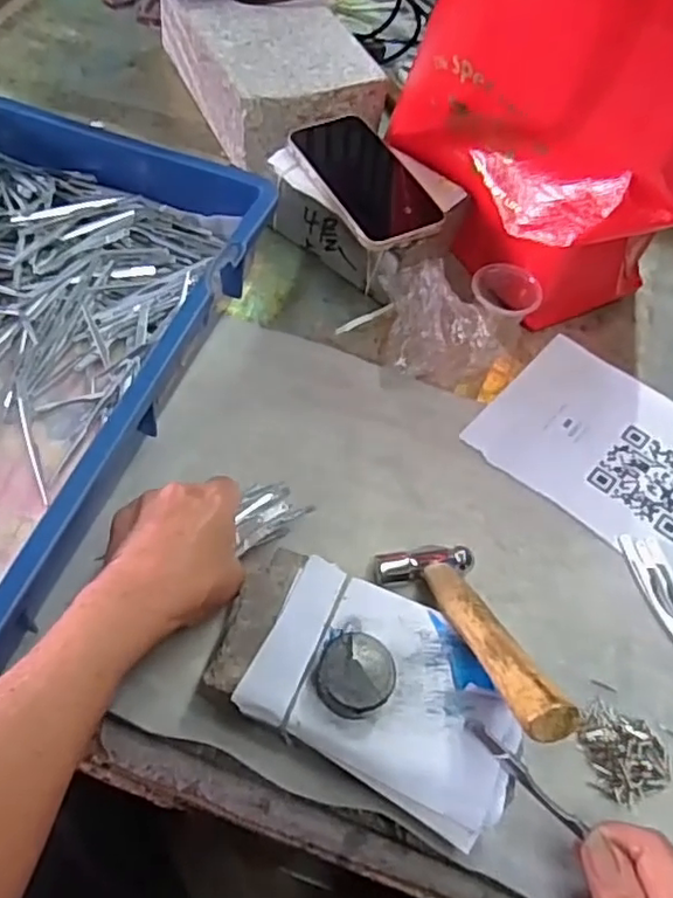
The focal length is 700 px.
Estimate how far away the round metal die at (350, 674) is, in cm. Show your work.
Edges: (354, 630), (354, 719)
Physical size parallel to the image plane ≈ 4.5 cm
Size in pixels = 719 − 630 = 89 px
Depth = focal length × physical size / size in pixels = 700 × 4.5 / 89 = 35.4 cm
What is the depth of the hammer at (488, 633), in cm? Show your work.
Edges: (397, 551), (576, 732)
Physical size parallel to the image plane ≈ 13.7 cm
Size in pixels = √((576 − 397)² + (732 − 551)²) = 255 px
Depth = focal length × physical size / size in pixels = 700 × 13.7 / 255 = 37.6 cm
